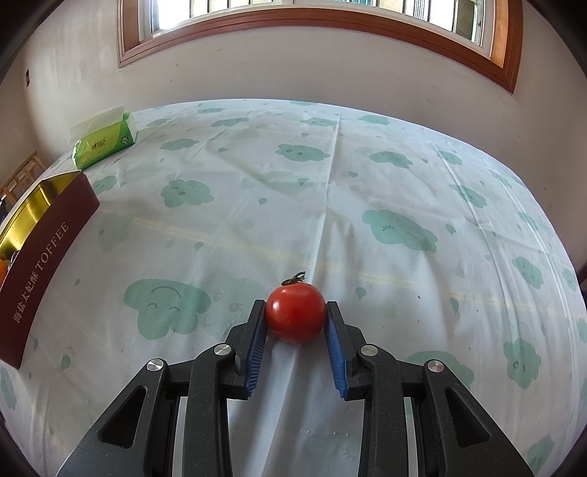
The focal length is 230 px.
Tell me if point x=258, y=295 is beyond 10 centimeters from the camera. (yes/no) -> yes
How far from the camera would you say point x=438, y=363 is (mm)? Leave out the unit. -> 64
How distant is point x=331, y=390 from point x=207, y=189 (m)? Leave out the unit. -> 0.197
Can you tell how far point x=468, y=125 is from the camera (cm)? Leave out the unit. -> 48.6
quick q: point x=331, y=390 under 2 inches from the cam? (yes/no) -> no
